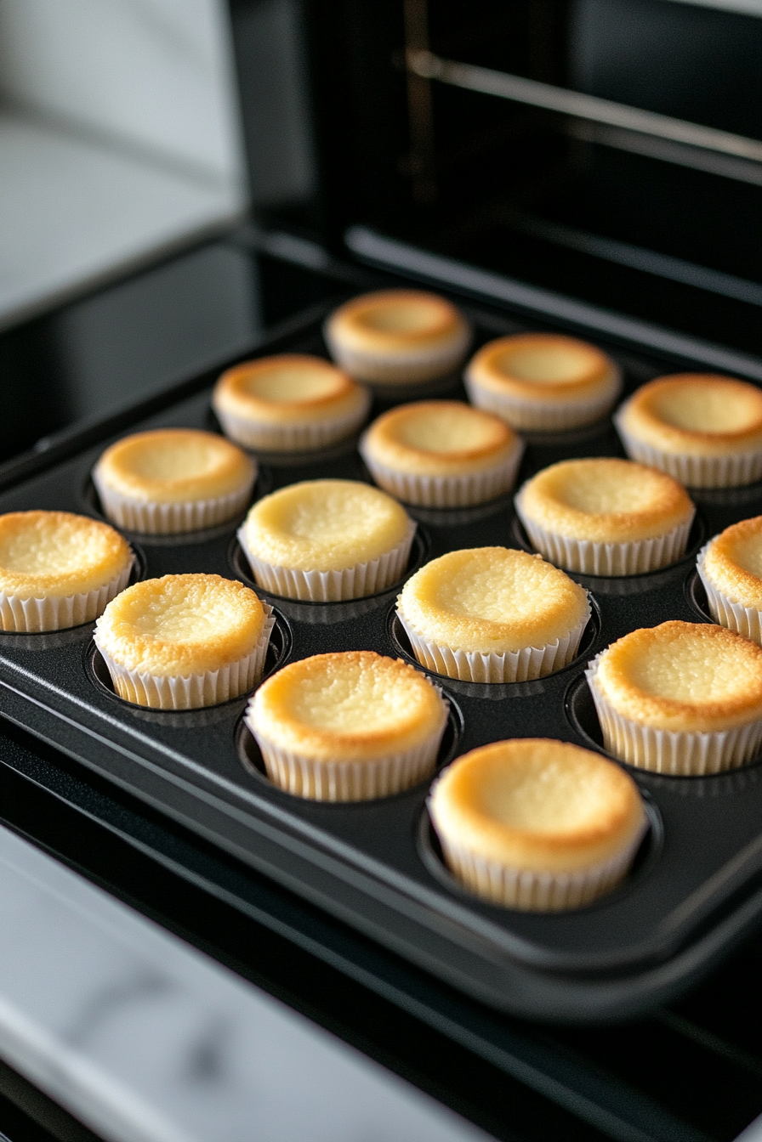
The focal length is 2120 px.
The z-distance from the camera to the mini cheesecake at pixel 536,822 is 70.2 centimetres.
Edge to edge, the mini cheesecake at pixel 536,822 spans 6.9 centimetres.
